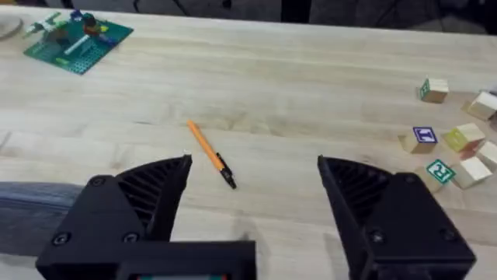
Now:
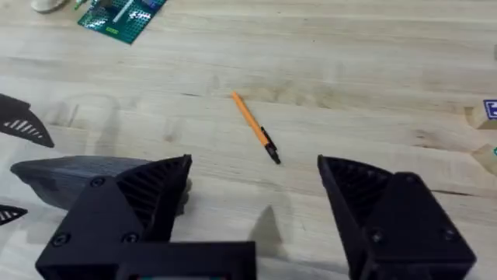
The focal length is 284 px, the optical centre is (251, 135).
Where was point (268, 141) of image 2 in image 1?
[223, 166]
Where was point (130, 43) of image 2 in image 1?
[81, 74]
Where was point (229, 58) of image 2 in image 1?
[185, 91]
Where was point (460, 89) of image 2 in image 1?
[392, 120]
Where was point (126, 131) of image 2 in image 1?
[67, 158]
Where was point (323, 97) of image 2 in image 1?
[276, 126]
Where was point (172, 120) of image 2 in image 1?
[122, 148]
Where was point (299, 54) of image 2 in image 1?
[253, 89]
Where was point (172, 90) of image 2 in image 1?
[124, 118]
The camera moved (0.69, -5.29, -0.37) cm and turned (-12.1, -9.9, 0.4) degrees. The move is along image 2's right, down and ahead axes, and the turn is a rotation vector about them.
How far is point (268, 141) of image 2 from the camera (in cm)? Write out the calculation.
Match in image 1: (223, 166)
Lens distortion: small
With the camera's turn undone = (223, 166) rotated by (12.1, 9.9, -0.4) degrees = (272, 106)
Shift in y = 106 - 141 = -35 px
Pixels from centre = 106 - 135 = -29 px
Depth = (focal length · move down - pixels from centre · move ahead) / shift = (284 · (-5.29) - (-29) · (-0.37)) / (-35) = (-1502.36 - 10.73) / (-35) = -1513.09 / (-35) = 43.2 cm
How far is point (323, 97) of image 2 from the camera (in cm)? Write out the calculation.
Match in image 1: (276, 126)
Lens distortion: small
With the camera's turn undone = (276, 126) rotated by (12.1, 9.9, -0.4) degrees = (328, 63)
Shift in y = 63 - 97 = -34 px
Pixels from centre = 63 - 135 = -72 px
Depth = (focal length · move down - pixels from centre · move ahead) / shift = (284 · (-5.29) - (-72) · (-0.37)) / (-34) = (-1502.36 - 26.64) / (-34) = -1529 / (-34) = 45.0 cm
